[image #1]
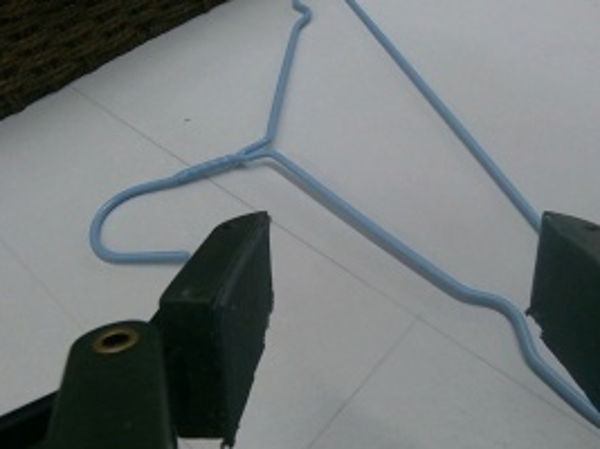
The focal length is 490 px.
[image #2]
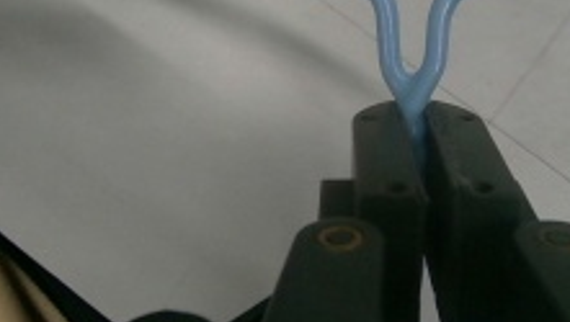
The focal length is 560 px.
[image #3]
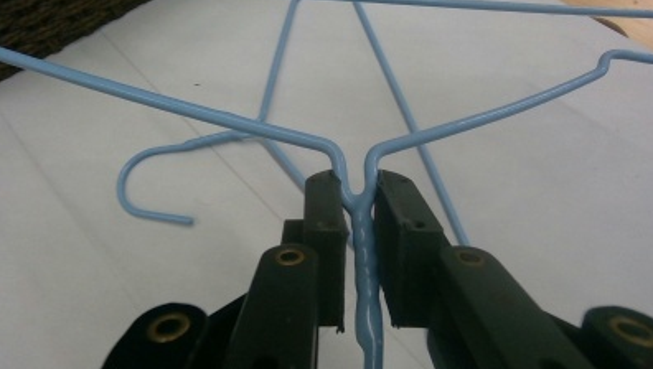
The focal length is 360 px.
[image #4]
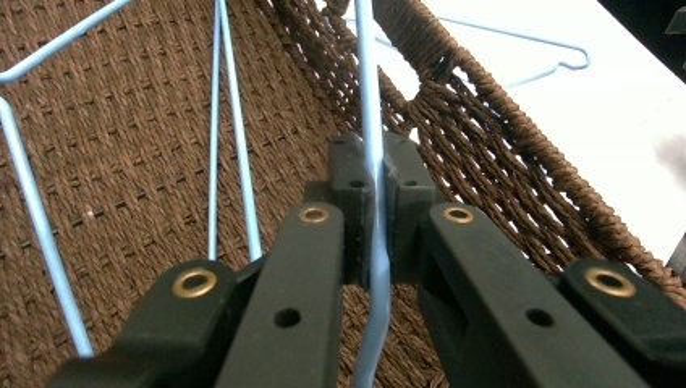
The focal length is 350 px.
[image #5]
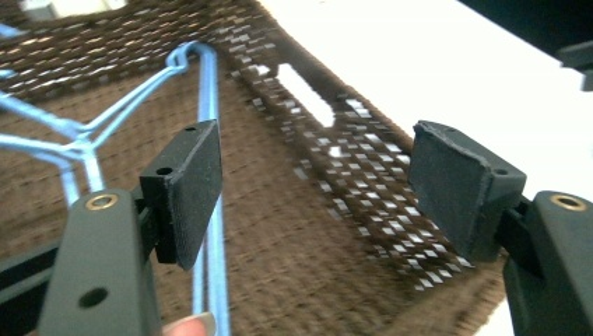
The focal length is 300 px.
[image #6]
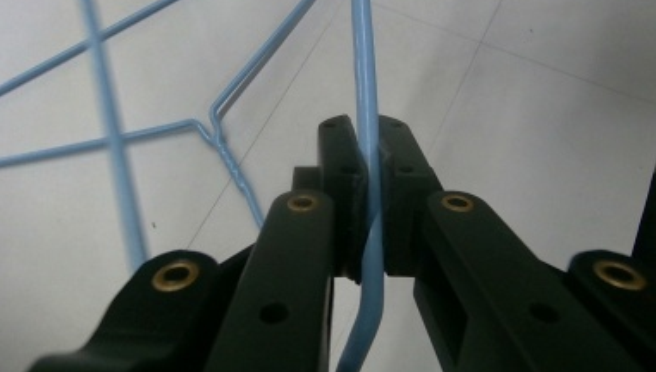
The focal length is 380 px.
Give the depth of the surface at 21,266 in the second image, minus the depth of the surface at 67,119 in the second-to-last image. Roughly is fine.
-52 mm

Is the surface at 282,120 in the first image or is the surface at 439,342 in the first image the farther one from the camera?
the surface at 282,120 in the first image

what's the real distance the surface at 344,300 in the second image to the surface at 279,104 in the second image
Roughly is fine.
around 101 mm

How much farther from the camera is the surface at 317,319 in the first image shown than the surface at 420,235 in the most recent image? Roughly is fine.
118 mm

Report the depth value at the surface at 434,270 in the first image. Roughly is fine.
around 208 mm

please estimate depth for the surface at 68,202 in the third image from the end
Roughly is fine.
around 190 mm

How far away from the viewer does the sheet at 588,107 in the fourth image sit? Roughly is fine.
around 406 mm

